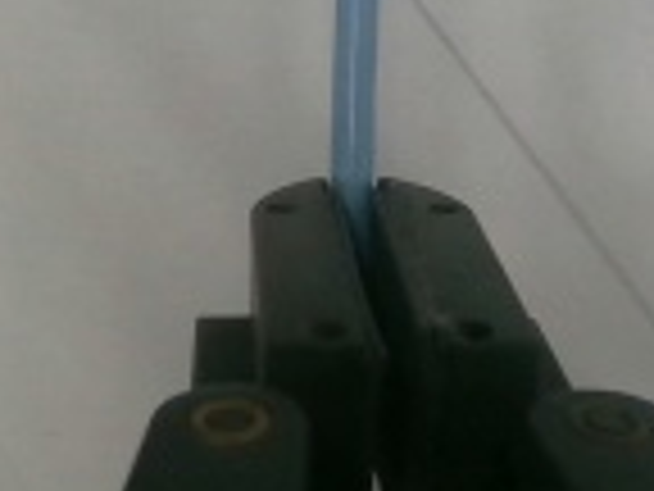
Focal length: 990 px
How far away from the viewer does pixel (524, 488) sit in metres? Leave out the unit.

0.073

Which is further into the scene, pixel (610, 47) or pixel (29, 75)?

pixel (29, 75)

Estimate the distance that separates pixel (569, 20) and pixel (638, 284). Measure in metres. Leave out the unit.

0.035

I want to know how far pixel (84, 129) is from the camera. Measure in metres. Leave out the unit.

0.149

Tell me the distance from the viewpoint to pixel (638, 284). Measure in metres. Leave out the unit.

0.130

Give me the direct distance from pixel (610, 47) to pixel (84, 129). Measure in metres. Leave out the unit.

0.077

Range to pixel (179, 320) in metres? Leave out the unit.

0.147

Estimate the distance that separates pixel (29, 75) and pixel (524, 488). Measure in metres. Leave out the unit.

0.109

